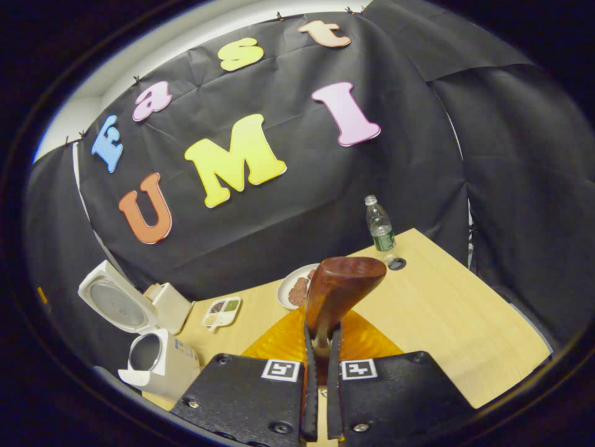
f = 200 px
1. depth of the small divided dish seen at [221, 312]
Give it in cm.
Roughly 59.1 cm
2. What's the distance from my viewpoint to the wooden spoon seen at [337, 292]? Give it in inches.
Roughly 3.2 in
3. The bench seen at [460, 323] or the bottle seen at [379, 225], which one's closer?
The bench
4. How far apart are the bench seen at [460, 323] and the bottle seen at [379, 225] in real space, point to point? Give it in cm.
Roughly 32.7 cm
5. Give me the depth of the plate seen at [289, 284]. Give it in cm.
Roughly 60.6 cm
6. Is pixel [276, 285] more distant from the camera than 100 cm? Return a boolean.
False
